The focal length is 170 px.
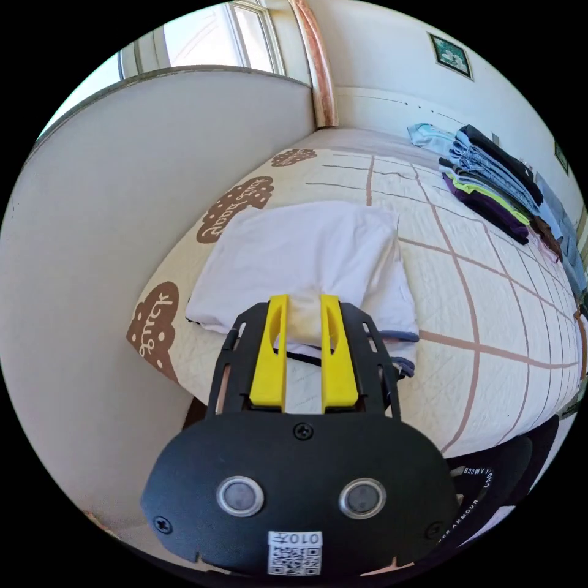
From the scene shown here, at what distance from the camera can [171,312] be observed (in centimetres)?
29.0

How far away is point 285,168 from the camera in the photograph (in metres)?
0.579

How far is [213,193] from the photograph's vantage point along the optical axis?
0.511 m

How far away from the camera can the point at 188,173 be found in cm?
39.8

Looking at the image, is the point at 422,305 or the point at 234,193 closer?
the point at 422,305

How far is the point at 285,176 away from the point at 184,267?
47.3 centimetres

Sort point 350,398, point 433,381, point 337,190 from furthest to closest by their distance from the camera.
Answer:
point 337,190, point 433,381, point 350,398

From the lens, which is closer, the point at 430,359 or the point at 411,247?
the point at 430,359

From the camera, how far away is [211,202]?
514mm

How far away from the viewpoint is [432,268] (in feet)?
0.879

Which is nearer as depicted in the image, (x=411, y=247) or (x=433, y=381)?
(x=433, y=381)

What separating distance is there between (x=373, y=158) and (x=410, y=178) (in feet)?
0.803

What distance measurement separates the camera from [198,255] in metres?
0.358

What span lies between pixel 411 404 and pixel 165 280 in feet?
1.736

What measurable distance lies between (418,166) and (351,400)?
103.2 cm

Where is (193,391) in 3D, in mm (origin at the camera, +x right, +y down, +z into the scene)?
(-170, 150, 226)

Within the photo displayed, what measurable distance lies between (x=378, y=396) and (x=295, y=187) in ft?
1.847

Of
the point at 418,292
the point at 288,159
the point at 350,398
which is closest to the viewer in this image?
the point at 350,398

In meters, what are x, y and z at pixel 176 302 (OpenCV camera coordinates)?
(-0.245, 0.007, 0.298)

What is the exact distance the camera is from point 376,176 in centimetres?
48.7

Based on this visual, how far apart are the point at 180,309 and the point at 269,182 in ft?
1.634

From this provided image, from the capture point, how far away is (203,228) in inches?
16.49

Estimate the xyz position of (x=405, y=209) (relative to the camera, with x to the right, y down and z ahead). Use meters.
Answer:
(0.294, -0.245, 0.371)
